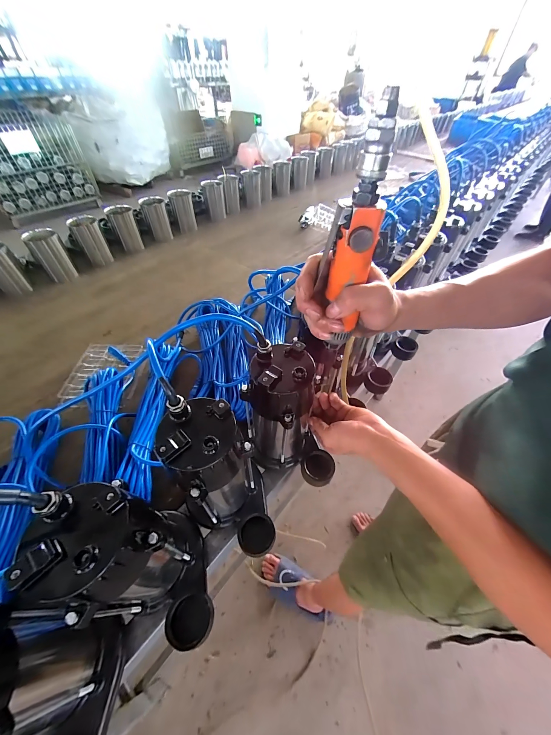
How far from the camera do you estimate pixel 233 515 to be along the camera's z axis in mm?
412

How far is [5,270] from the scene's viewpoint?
798 mm

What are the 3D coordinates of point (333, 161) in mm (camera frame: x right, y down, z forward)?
(391, -1382, 1801)

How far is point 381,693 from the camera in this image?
843 millimetres

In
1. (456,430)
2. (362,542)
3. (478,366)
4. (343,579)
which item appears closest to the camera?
(456,430)

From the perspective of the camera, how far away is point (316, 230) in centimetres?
113.4

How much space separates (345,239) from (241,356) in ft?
1.420

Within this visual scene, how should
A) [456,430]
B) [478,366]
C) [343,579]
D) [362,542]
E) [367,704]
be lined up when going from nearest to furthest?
[456,430]
[362,542]
[343,579]
[367,704]
[478,366]

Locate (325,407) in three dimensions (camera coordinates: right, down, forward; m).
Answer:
(0.083, 0.067, 0.445)

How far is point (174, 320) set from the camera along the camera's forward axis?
0.770m

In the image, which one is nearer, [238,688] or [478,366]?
[238,688]

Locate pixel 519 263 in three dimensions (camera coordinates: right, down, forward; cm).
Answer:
(29.0, -12.4, 31.9)

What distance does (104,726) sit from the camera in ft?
0.953

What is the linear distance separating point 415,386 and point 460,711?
1247mm

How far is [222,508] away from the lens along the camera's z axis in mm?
415

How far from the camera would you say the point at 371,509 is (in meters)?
1.228

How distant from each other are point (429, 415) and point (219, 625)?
1382 mm

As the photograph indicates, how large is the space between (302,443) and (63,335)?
691 millimetres

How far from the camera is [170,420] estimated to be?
28.8 centimetres

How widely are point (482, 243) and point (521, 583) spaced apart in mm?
1262

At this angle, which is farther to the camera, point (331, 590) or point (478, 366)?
point (478, 366)

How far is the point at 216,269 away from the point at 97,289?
37.9 cm

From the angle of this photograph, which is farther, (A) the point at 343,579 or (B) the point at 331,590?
(B) the point at 331,590
